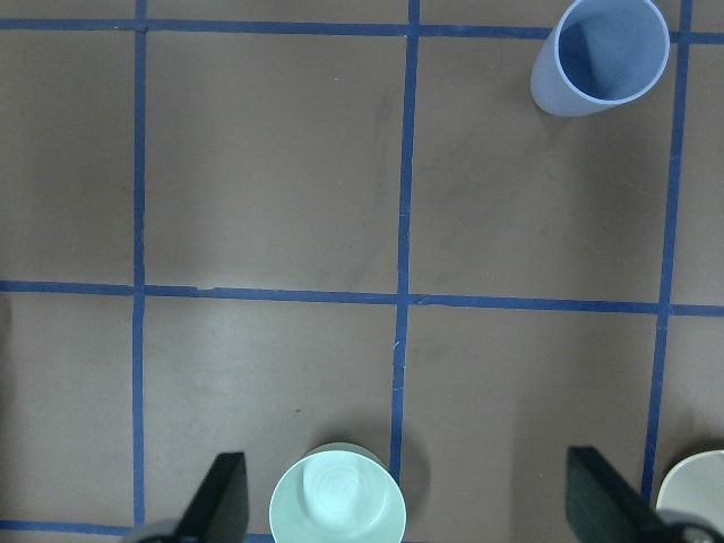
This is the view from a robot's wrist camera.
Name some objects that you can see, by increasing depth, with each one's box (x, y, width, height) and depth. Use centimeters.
- white cup: [531, 0, 139, 117], 43.2 cm
- white cup: [656, 450, 68, 83], 48.3 cm
- light green cup: [269, 442, 137, 101], 50.0 cm

